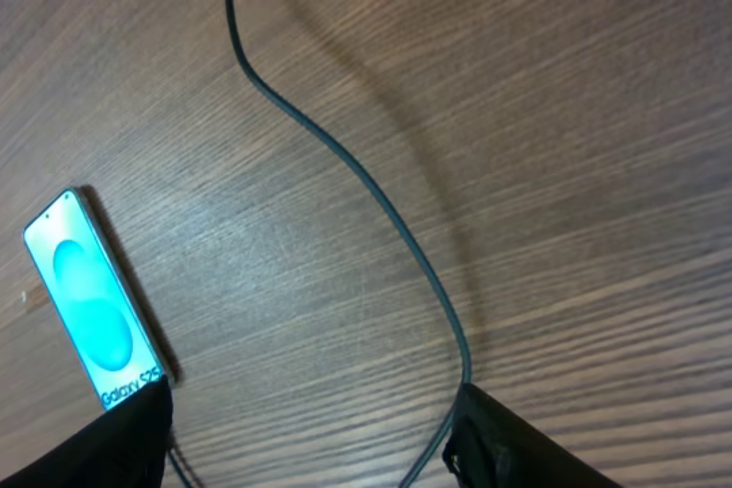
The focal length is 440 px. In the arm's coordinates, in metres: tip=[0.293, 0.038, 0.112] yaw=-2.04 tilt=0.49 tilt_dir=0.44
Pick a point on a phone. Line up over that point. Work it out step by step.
Phone: at (100, 313)
Spot straight below the gripper: (413, 284)
Gap right in the image ≈ -0.198 m
Gap up in the image ≈ -0.038 m
Image right, in the arm's axes = (cos(yaw), sin(yaw)) = (cos(-2.04), sin(-2.04)) = (-0.452, -0.892)
Image up, in the arm's axes = (-sin(yaw), cos(yaw)) = (0.892, -0.452)
Move = gap right × image right + gap up × image up = -0.198 × (-0.452, -0.892) + (-0.038) × (0.892, -0.452) = (0.056, 0.194) m
New position = tip + move = (0.293, 0.038) + (0.056, 0.194) = (0.349, 0.232) m
Distance to move = √(0.056² + 0.194²) = 0.202 m
Lined up already (within 0.02 m)? 0.202 ≥ 0.02, so no
